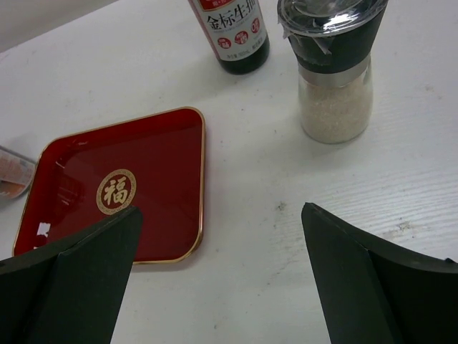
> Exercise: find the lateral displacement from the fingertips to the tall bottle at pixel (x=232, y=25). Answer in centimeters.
Centering the tool tip on the tall bottle at pixel (x=232, y=25) calls for a sideways translation of 0.9 centimeters right.
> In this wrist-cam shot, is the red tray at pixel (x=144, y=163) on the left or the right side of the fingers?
From the hand's current position, the red tray is to the left.
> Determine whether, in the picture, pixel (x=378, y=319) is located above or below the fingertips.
Pixel (x=378, y=319) appears below the fingertips in the picture.
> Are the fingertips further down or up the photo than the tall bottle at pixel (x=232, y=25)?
The fingertips are further down in the photo.
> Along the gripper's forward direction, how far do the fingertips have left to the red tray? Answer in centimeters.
Measured along the approach axis, the fingertips are short of the red tray by 14.0 centimeters.
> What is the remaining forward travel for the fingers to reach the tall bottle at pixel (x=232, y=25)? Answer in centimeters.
Looking down the gripper's axis, the fingertips are behind the tall bottle at pixel (x=232, y=25) by 20.1 centimeters.
